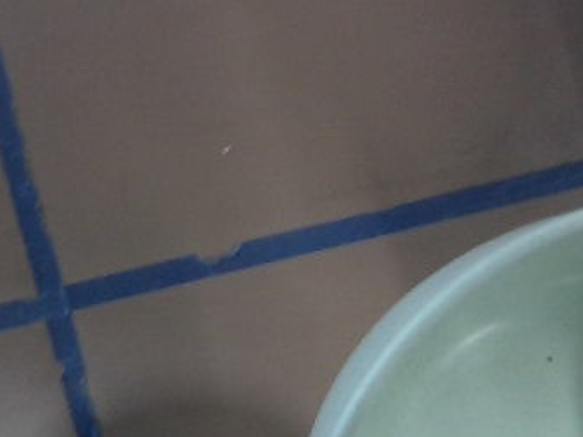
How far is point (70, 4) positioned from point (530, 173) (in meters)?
0.177

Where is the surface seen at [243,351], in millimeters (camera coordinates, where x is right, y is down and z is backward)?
(-18, 49, -293)

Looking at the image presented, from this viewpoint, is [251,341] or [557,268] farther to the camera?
[251,341]

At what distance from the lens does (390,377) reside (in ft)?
0.562

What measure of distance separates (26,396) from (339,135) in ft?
0.486

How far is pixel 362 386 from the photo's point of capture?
6.20 inches

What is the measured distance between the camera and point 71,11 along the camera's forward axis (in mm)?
282

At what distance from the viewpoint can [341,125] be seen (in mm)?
295

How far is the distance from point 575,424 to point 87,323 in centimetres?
17.0

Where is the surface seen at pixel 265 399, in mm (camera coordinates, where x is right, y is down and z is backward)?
(-10, 67, -295)

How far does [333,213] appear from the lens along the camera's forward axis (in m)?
0.296

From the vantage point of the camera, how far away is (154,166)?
287 millimetres

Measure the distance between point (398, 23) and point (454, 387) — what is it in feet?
0.516

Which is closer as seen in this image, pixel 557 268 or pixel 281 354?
pixel 557 268

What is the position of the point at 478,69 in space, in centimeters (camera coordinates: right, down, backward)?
(6.7, -5.4, -30.1)

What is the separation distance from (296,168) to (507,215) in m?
0.080

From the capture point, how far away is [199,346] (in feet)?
0.955

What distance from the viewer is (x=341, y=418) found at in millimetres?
154

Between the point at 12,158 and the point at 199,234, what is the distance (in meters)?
0.071

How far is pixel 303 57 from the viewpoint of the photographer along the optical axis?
11.53 inches

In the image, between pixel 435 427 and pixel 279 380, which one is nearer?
pixel 435 427
